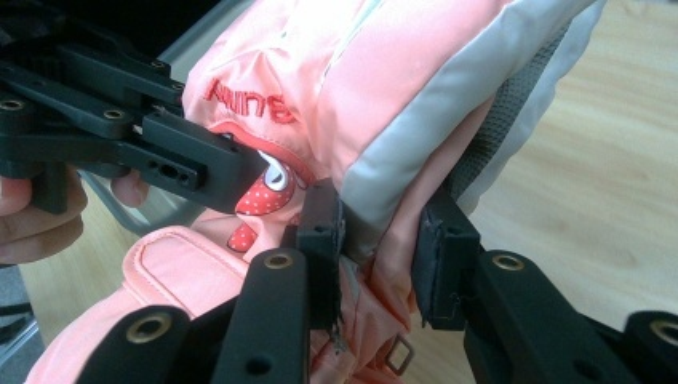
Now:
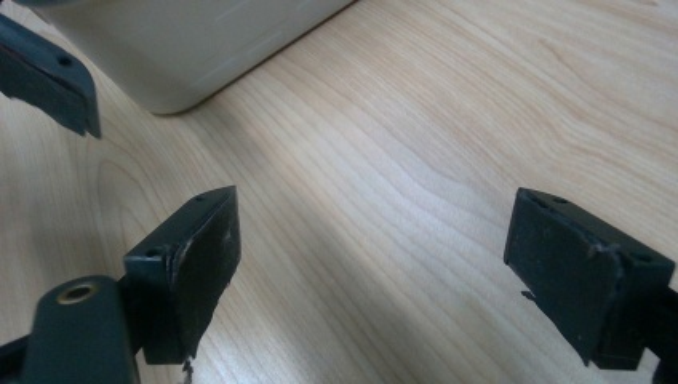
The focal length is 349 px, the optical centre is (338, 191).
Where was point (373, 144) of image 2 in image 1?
hidden
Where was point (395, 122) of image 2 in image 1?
hidden
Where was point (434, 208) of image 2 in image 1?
hidden
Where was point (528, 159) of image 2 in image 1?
hidden
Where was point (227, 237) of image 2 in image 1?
on the gripper
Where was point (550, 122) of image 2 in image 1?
hidden
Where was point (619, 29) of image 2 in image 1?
hidden
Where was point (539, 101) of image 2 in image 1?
hidden
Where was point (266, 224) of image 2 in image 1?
hidden
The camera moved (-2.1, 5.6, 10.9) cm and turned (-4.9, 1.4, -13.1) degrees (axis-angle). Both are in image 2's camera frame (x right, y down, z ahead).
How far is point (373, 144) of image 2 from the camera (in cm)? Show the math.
Same point in image 1: hidden, so can't triangulate
Depth by eye ≈ 16.8 cm
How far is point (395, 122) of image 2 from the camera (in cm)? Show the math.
Same point in image 1: hidden, so can't triangulate
Depth by eye ≈ 17.2 cm
